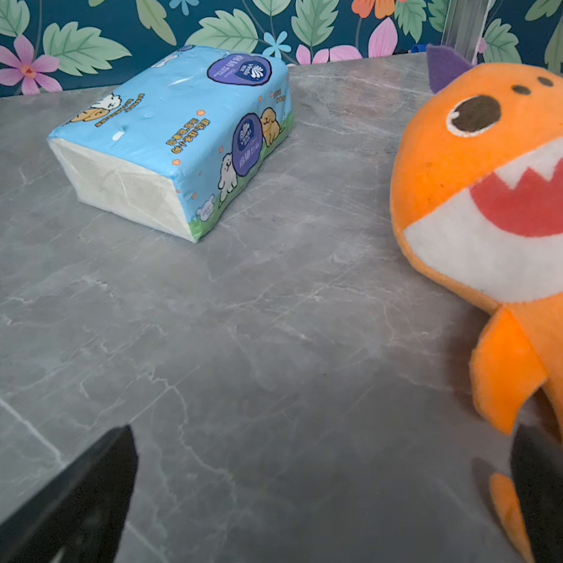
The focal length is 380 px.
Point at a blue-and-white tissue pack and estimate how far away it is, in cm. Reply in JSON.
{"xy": [160, 154], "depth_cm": 21.1}
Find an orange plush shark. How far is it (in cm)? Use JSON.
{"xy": [530, 218], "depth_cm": 15.2}
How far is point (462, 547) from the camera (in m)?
0.146
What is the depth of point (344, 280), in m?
0.228
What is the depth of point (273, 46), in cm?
43.4
